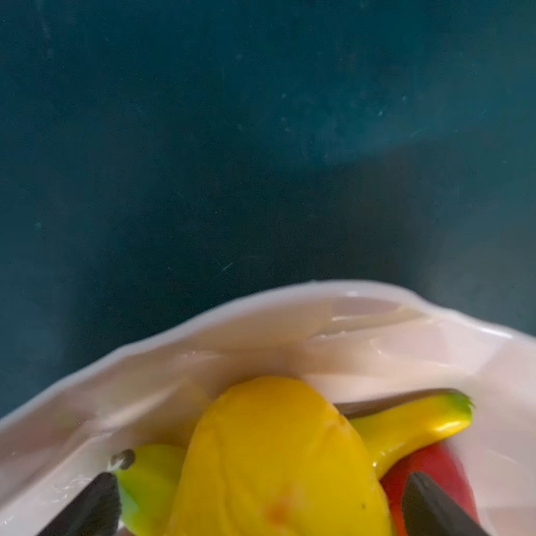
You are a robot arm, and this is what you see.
- How far does the orange fruit seen at (280,499) lie from the point of view of this shot? Roughly is fine.
- 3 in
- From what the wrist cam shows, up or down to be dead-on the orange fruit seen at (280,499)?
- Up
